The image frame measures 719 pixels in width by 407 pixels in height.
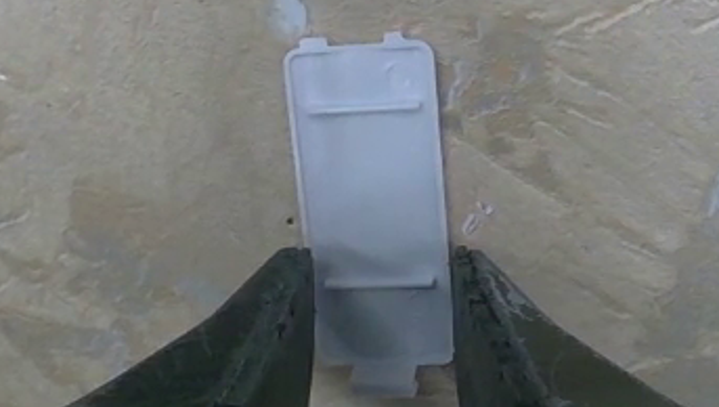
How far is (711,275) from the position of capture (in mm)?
147

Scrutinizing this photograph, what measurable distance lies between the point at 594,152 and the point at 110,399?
87mm

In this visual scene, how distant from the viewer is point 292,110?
14.7cm

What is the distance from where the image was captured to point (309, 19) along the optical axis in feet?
0.470

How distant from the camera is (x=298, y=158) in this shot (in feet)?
0.490

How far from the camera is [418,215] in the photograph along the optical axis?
5.90 inches

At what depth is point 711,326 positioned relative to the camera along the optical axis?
5.91 inches

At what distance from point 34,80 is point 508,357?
9.9cm

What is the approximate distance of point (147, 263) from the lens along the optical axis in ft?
0.535

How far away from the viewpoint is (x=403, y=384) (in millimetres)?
162

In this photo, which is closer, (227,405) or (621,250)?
(227,405)

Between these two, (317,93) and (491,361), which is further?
(317,93)

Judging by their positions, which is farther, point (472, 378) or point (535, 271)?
point (535, 271)

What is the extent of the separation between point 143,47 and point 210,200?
2.8cm

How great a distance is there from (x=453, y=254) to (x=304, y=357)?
0.036 meters

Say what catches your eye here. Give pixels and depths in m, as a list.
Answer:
- flat white cover (369, 154): 0.147 m

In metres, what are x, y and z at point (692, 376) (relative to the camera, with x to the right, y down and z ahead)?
(0.056, 0.029, 0.154)

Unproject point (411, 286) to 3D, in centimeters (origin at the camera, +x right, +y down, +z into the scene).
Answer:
(0.9, 1.4, 15.5)
